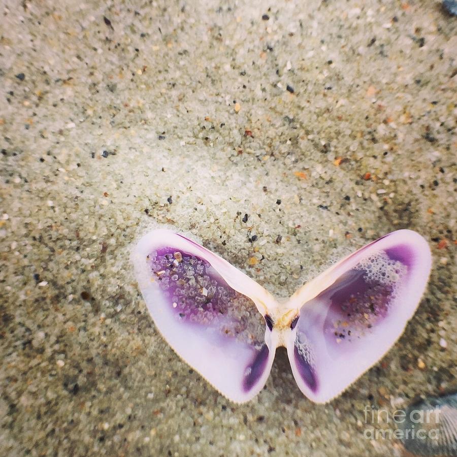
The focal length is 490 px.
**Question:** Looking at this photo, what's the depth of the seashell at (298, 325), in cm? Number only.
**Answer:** 4.7

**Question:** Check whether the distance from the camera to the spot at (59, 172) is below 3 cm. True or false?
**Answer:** false

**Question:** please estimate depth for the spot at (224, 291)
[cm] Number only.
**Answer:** 4.7

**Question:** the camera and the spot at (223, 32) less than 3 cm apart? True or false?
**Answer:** false

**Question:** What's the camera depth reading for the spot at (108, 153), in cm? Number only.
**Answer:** 4.6

